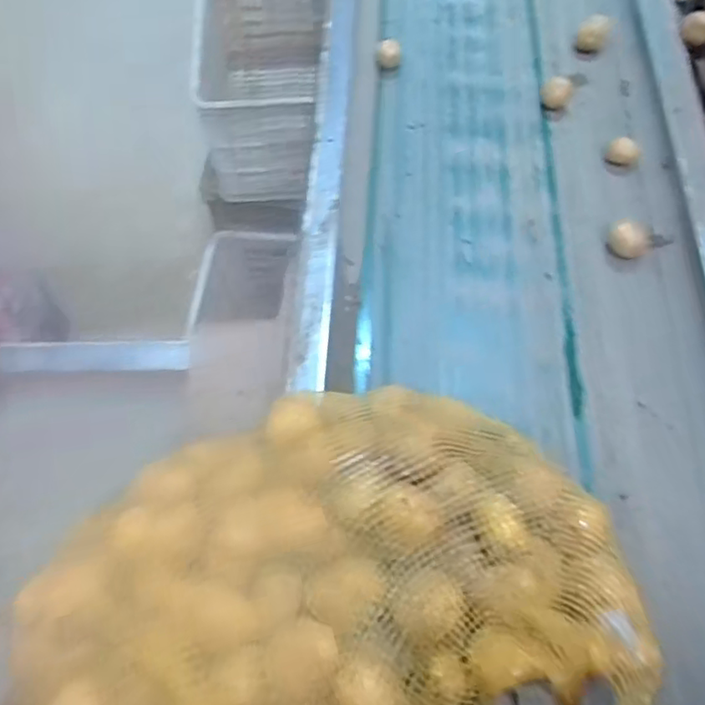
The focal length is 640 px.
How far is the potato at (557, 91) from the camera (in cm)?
87.3
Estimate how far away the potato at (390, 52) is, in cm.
91.8
